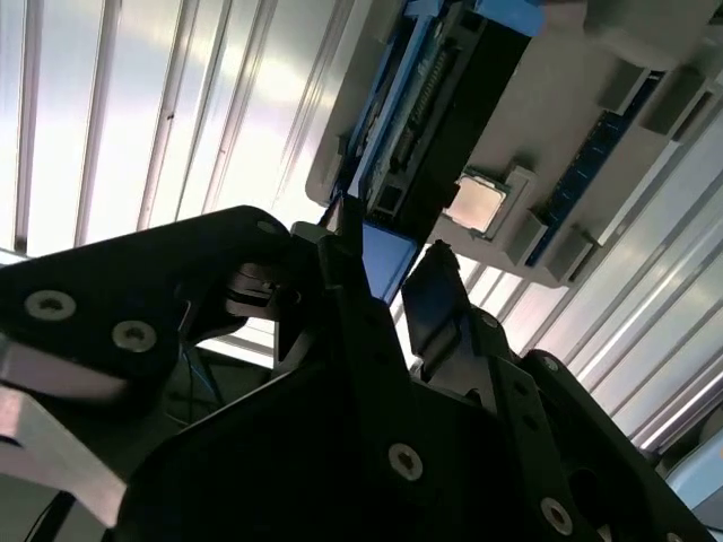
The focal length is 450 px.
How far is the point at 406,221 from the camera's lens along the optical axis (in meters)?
0.149

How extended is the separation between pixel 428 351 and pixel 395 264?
3.4 cm

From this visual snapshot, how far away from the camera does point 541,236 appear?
297mm

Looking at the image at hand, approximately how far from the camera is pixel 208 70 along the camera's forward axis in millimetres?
268

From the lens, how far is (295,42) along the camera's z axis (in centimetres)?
26.0

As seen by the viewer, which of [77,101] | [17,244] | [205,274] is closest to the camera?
[205,274]

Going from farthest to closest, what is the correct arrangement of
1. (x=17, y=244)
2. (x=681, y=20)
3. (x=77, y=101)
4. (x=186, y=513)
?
(x=17, y=244) > (x=77, y=101) > (x=681, y=20) > (x=186, y=513)

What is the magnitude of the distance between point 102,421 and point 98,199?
28.8 centimetres

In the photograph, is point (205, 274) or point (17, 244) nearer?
point (205, 274)

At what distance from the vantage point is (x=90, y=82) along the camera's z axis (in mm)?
269

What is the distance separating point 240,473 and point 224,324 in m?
0.048

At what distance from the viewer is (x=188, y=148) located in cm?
29.1

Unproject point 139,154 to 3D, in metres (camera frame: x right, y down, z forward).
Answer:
(-0.145, -0.075, 0.292)

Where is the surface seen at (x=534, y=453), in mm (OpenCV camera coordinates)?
(31, 33, 79)

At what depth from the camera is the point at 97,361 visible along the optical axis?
6.3cm

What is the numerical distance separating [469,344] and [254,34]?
23.0cm

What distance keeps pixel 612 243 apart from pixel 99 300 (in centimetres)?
34.7

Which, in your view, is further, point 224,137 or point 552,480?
point 224,137

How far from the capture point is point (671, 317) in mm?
366

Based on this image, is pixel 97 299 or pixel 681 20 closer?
pixel 97 299

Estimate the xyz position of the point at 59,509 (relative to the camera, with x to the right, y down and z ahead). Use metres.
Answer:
(-0.700, 0.564, 1.030)

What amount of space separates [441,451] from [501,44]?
10.6 centimetres

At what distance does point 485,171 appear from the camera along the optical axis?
0.293 m
